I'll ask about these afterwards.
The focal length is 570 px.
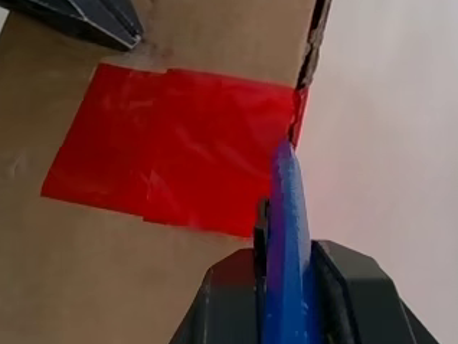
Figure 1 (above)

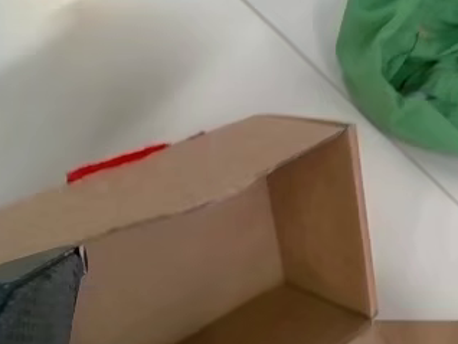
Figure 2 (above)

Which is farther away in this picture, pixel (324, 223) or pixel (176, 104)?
Pixel (176, 104)

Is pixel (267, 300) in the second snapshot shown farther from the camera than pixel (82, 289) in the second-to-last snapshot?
Yep

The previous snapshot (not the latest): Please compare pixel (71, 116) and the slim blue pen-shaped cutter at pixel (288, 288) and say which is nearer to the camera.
The slim blue pen-shaped cutter at pixel (288, 288)

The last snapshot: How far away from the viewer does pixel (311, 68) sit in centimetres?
43.7 cm

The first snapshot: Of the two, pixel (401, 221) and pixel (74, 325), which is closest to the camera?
Pixel (74, 325)

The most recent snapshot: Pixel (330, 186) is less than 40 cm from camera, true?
Yep

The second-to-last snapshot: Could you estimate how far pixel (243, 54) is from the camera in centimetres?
17.0 cm

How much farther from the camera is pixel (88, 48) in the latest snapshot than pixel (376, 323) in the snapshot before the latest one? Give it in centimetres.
33.3 cm

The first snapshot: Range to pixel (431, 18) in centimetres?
24.2 cm

